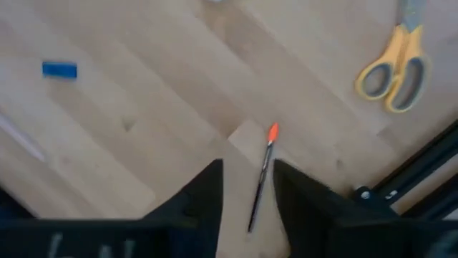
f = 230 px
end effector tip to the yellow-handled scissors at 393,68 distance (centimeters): 27
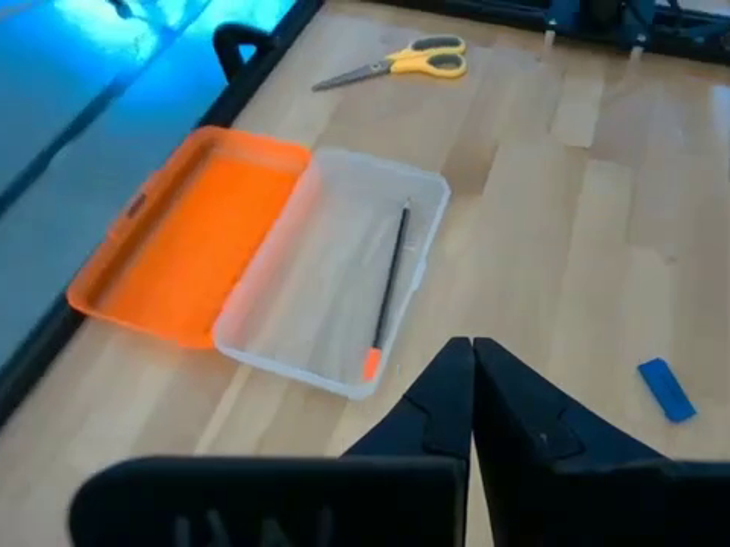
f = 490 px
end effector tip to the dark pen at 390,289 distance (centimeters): 32
